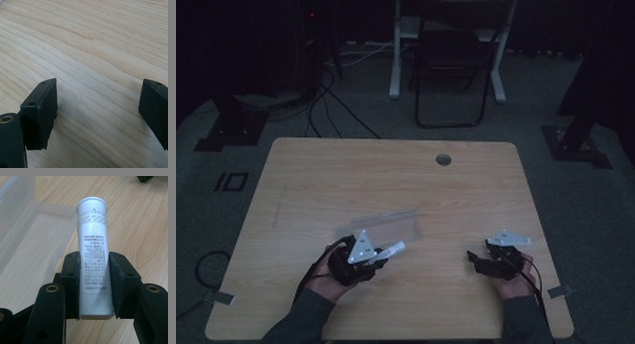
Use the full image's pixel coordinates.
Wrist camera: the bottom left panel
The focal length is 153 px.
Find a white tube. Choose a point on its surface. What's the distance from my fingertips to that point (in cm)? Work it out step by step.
Where the fingertips would meet: pixel (92, 270), depth ~ 11.4 cm
White tube: pixel (92, 242), depth ~ 9.9 cm
Ahead = object depth - fingertip depth = 9.9 - 11.4 = -1.5 cm
Right of the fingertips ~ -0.1 cm
Down from the fingertips ~ -1.9 cm
Straight-line distance = sqrt(ahead**2 + right**2 + down**2) = sqrt((-1.5)**2 + (-0.1)**2 + (-1.9)**2) = 2.4 cm
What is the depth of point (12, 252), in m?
0.211
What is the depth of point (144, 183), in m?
0.256
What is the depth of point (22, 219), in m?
0.220
